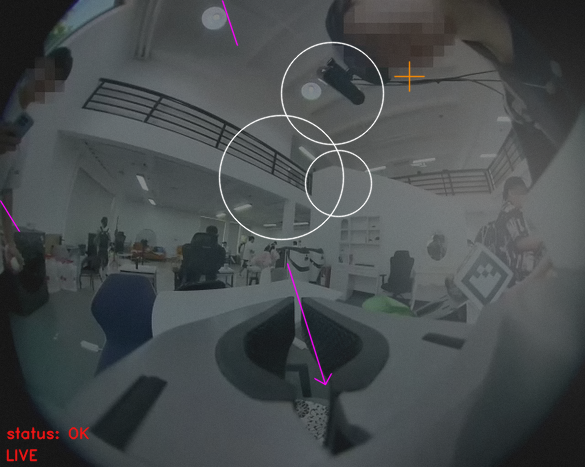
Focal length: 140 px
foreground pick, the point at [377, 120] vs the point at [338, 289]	the point at [338, 289]
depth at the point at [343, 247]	3.25 metres
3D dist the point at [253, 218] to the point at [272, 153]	3.23 metres
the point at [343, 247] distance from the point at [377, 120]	5.24 metres
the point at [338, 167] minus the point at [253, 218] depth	-2.26 metres
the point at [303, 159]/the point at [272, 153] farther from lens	the point at [303, 159]
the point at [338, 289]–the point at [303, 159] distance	5.70 metres
